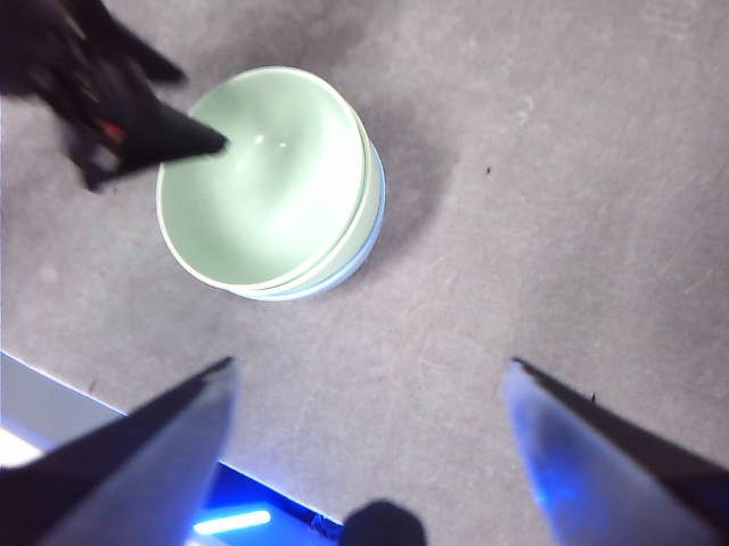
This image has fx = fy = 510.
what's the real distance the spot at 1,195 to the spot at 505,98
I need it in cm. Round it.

43 centimetres

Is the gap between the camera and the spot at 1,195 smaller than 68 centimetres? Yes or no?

yes

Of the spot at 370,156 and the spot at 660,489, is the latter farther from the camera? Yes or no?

no

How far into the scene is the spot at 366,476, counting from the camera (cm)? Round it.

33 centimetres

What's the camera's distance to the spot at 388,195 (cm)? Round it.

37 centimetres

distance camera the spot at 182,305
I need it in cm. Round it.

38 centimetres

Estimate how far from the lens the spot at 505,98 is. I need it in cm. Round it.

37 centimetres

